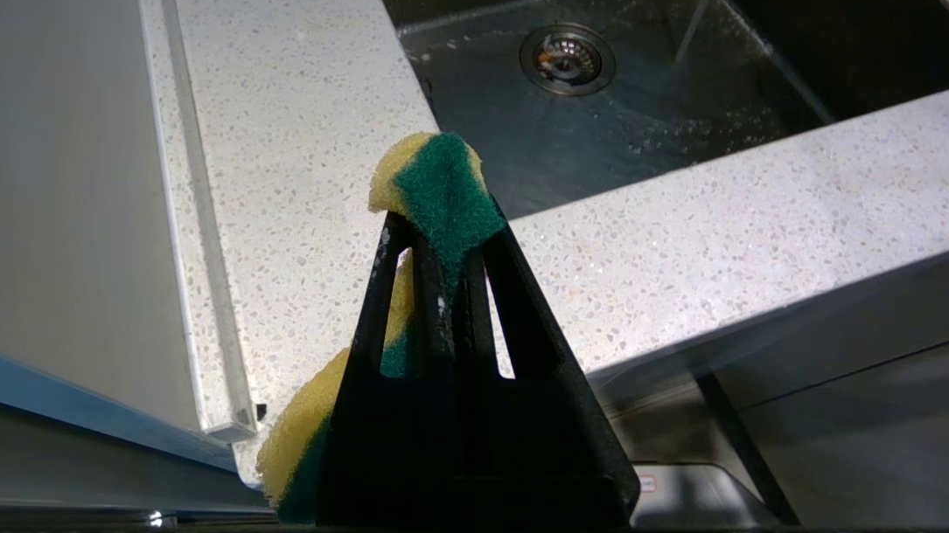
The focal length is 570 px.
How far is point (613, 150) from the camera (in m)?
0.61
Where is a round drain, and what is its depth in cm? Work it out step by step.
Position in the image: (568, 60)
Endpoints: (519, 59), (614, 59)
Span in pixels = 614 - 519 = 95 px
Physical span ≈ 11.4 cm
Distance = focal length × physical span / span in pixels = 570 × 11.4 / 95 = 68.4 cm
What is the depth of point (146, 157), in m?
0.30
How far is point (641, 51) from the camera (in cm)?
68.8
